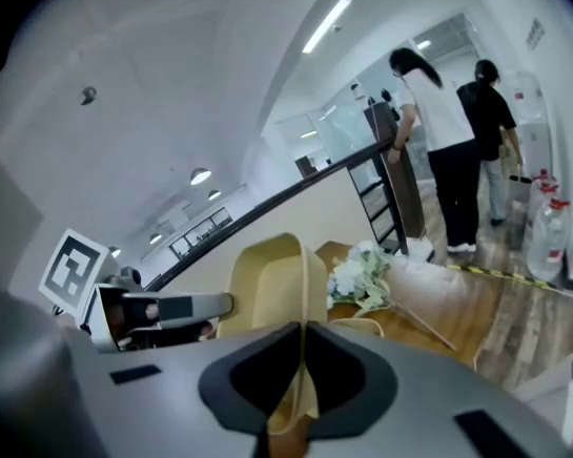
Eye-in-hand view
Which is the far one, point column 404, row 337 or point column 347, row 106?
point column 347, row 106
Which is the far one, point column 293, row 119 or point column 300, row 234?
point column 293, row 119
Which is the far one, point column 257, row 125 or point column 297, row 123?
point column 297, row 123
Could you estimate how far point column 260, row 318 is from the camera (m)?
0.16 m
